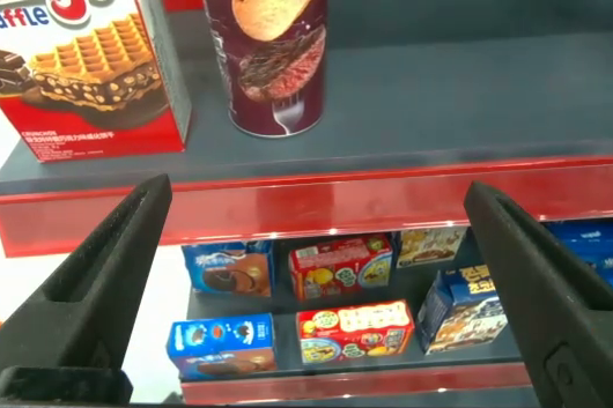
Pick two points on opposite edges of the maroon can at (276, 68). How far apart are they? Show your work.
True size: about 5.7 cm
Edges: (221, 68), (324, 68)
Apparent size = 324 - 221 = 103 px
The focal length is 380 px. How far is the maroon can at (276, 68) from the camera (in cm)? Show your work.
Depth = focal length * true size / apparent size = 380 * 5.7 / 103 = 21.0 cm
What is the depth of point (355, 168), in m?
0.22
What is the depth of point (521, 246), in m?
0.09
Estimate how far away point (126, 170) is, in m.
0.21
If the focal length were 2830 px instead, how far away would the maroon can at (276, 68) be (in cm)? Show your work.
Depth = focal length * true size / apparent size = 2830 * 5.7 / 103 = 156.6 cm
